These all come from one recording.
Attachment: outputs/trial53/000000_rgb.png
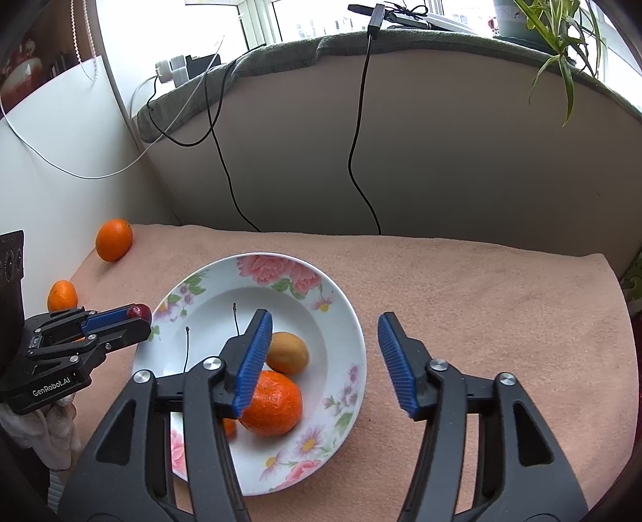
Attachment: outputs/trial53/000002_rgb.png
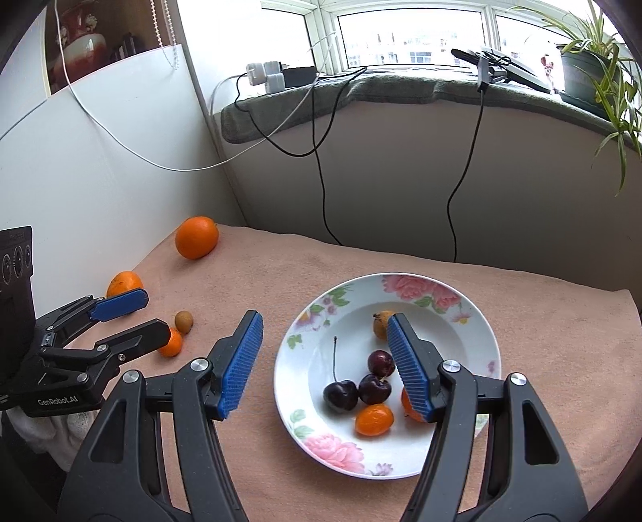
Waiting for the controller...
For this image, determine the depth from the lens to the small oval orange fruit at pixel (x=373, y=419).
Roughly 14.1 centimetres from the viewpoint.
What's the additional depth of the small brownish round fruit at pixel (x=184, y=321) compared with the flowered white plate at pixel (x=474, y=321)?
by 8.1 centimetres
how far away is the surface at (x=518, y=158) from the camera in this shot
About 24.7 centimetres from the camera.
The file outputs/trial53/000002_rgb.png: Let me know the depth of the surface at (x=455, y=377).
6.6 centimetres.
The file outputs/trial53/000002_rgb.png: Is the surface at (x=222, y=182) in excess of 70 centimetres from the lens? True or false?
false
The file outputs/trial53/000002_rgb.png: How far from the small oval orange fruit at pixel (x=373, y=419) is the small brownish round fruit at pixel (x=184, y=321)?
About 23.4 centimetres apart.
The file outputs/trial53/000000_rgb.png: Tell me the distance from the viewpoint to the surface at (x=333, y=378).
Looks like 12.9 centimetres.
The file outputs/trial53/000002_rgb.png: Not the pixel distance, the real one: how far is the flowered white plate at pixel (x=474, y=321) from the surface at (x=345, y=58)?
It's about 115.6 centimetres.
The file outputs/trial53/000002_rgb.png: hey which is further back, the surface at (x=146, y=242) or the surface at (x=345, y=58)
I think the surface at (x=345, y=58).
